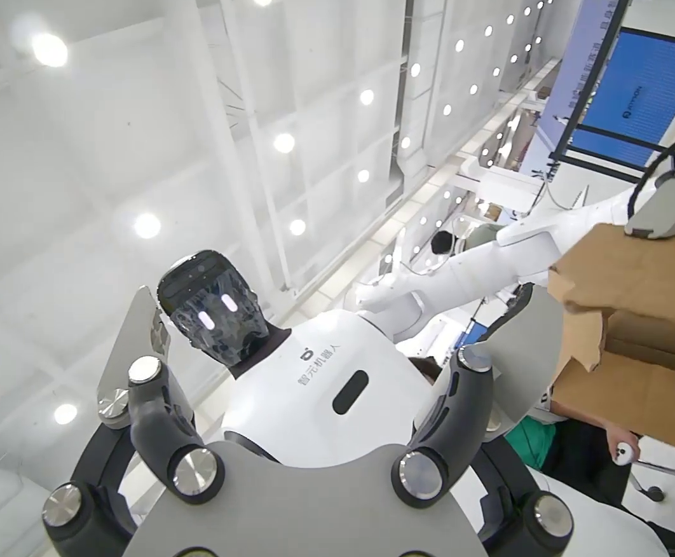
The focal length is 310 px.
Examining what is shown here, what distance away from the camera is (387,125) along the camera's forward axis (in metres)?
4.273

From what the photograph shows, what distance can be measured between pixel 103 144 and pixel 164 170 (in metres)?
0.514

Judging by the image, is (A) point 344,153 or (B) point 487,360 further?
(A) point 344,153

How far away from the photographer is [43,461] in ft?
10.289

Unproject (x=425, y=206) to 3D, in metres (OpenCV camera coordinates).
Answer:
(1.526, -1.282, 5.468)

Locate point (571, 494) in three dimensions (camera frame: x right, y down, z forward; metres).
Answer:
(0.291, 0.269, 0.375)

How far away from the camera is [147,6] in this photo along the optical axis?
2.025 metres

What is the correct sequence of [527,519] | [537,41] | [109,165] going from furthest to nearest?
1. [537,41]
2. [109,165]
3. [527,519]

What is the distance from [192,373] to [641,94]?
501.1 cm

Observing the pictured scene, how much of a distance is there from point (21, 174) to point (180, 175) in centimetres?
117.0

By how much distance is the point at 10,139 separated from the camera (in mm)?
1893

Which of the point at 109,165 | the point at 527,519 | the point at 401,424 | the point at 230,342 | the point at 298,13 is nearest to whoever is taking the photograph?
the point at 527,519

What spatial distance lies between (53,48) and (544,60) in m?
7.849

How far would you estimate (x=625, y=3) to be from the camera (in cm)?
63.2

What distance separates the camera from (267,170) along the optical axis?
344.0cm

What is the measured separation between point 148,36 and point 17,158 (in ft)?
4.415

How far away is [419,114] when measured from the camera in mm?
4586

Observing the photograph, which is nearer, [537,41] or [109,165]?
[109,165]

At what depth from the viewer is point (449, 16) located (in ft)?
12.837

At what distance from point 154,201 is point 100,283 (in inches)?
37.28

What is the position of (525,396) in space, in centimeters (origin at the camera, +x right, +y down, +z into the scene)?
(5.1, 3.2, 8.4)

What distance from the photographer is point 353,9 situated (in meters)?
3.065

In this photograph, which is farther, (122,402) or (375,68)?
(375,68)
